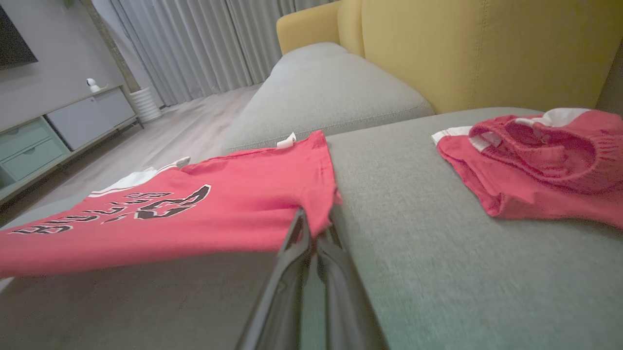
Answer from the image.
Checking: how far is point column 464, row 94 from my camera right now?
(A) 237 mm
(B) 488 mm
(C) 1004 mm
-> (B) 488 mm
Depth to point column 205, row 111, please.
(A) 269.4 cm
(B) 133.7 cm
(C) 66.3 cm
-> (A) 269.4 cm
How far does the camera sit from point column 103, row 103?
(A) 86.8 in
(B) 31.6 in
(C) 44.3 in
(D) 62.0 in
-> (A) 86.8 in
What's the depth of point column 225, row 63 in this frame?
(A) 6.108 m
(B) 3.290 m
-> (B) 3.290 m
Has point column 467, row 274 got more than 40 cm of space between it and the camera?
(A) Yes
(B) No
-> (B) No
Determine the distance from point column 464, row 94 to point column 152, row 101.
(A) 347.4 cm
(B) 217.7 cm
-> (A) 347.4 cm
